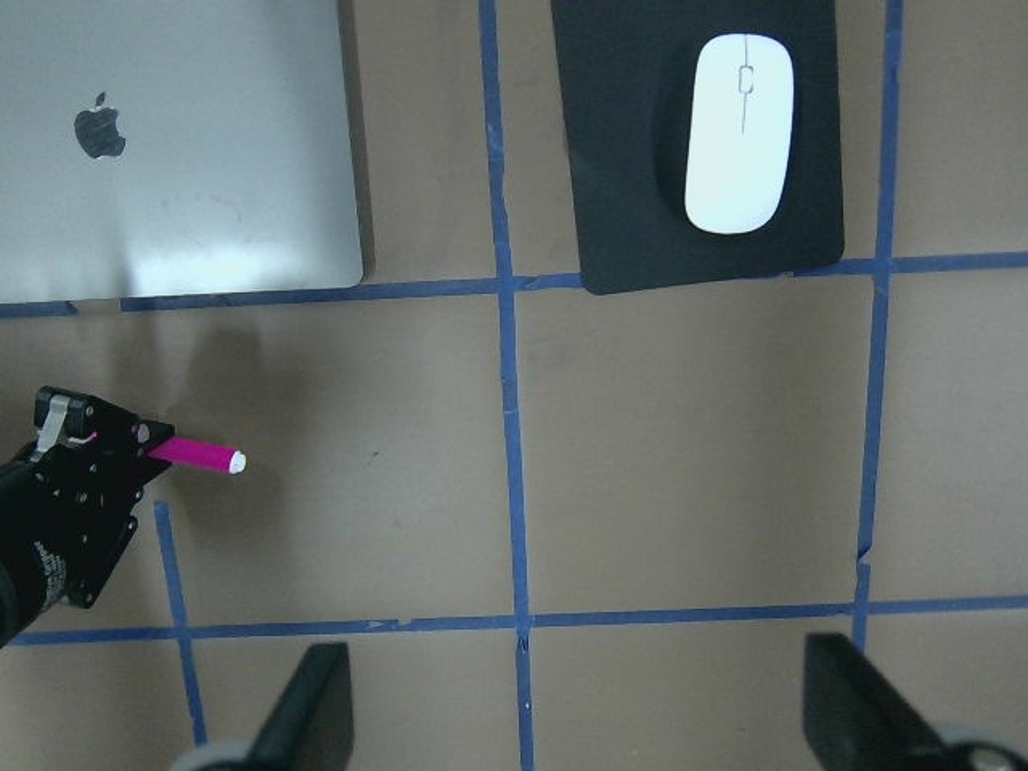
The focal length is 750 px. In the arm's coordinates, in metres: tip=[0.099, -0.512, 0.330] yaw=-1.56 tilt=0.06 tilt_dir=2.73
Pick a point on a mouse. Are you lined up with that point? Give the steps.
Mouse: at (741, 124)
Spot straight below the gripper: (548, 388)
Error right in the image ≈ 0.114 m
Error up in the image ≈ 0.158 m
Image right, in the arm's axes = (cos(yaw), sin(yaw)) = (cos(-1.56), sin(-1.56)) = (0.011, -1.000)
Image up, in the arm's axes = (-sin(yaw), cos(yaw)) = (1.000, 0.011)
Move = error right × image right + error up × image up = 0.114 × (0.011, -1.000) + 0.158 × (1.000, 0.011) = (0.159, -0.112) m
New position = tip + move = (0.099, -0.512) + (0.159, -0.112) = (0.258, -0.624) m
Distance to move = √(0.159² + (-0.112)²) = 0.194 m
Lined up (within 0.02 m)? 0.194 ≥ 0.02, so no
